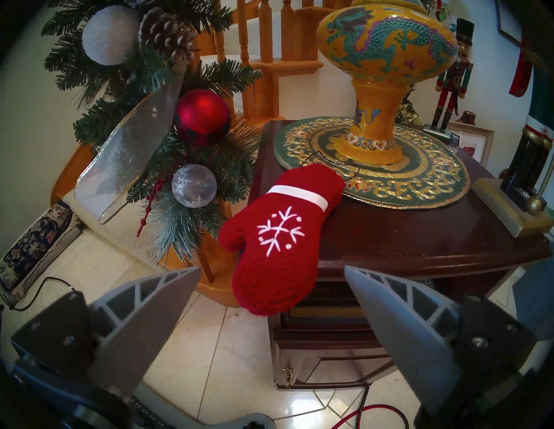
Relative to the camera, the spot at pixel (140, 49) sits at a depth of 7.1 in.
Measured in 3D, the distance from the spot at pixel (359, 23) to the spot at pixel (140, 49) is 8.3 in.
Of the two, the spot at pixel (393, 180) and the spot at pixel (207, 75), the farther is the spot at pixel (207, 75).
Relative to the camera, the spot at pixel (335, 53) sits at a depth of 7.1 in.
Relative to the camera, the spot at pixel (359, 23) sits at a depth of 5.7 in.
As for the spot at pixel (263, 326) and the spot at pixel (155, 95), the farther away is the spot at pixel (263, 326).
